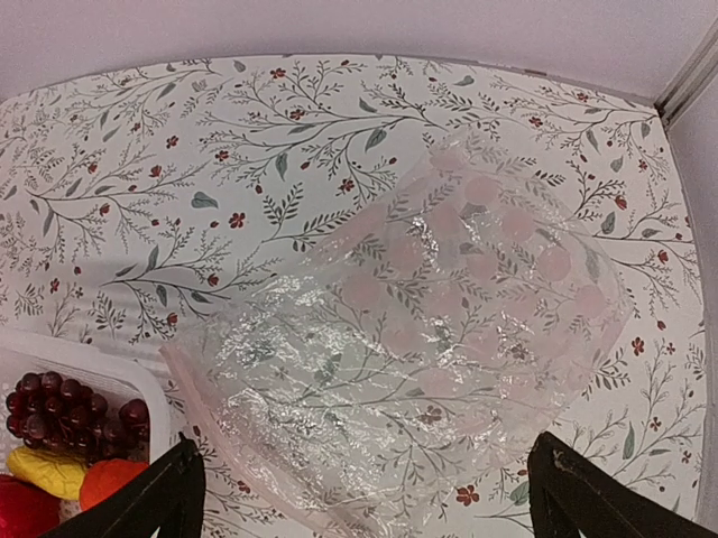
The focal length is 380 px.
- Which one is deeper in the image, point (131, 233) or point (76, 383)?
- Point (131, 233)
- Please report the distance between the lens and the bag located at (415, 336).
- Approx. 30.4 cm
- At what distance from the camera does point (617, 385) appear?
- Approx. 28.0 cm
- In this picture, how far from the camera is point (35, 326)?
- Approx. 31.8 cm
- Is point (433, 373) out past 40 cm from the camera?
- No
